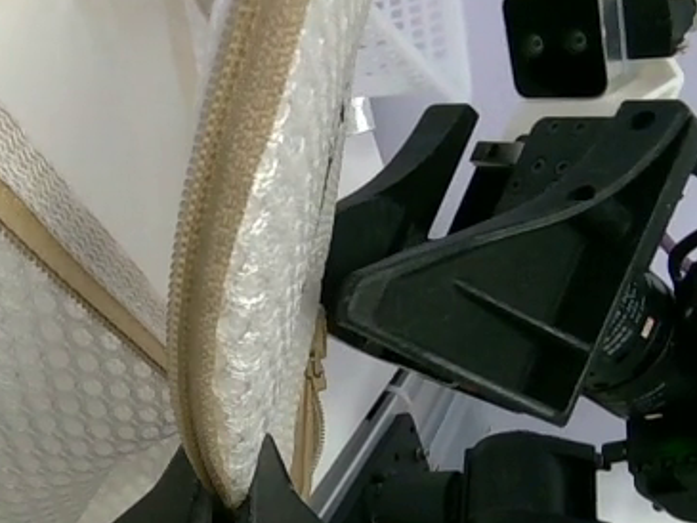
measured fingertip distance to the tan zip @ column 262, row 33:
3.4 in
